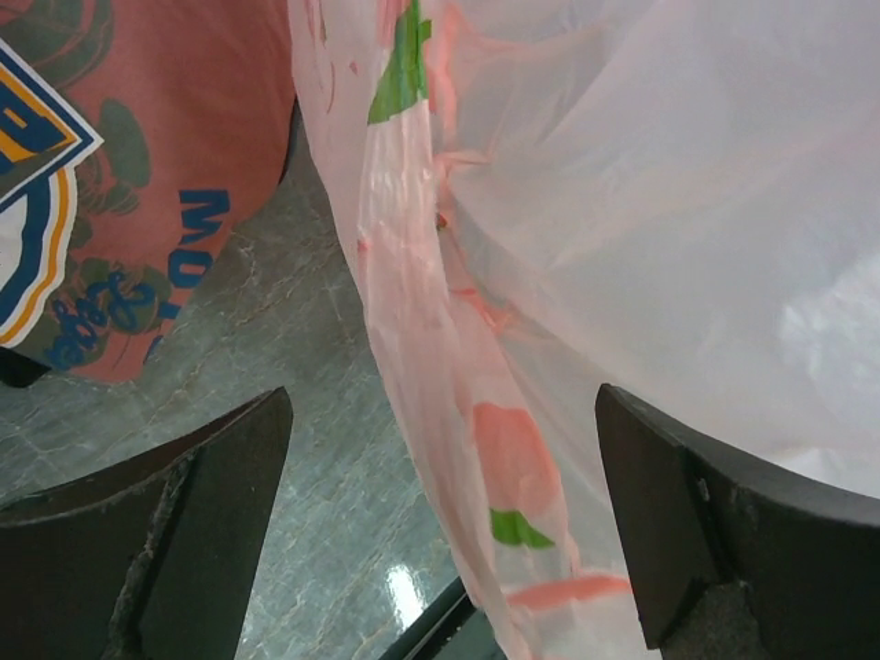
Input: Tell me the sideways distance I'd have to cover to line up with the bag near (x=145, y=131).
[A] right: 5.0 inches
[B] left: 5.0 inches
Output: B
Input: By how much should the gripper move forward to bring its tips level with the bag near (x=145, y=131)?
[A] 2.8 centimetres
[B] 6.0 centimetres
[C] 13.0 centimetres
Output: C
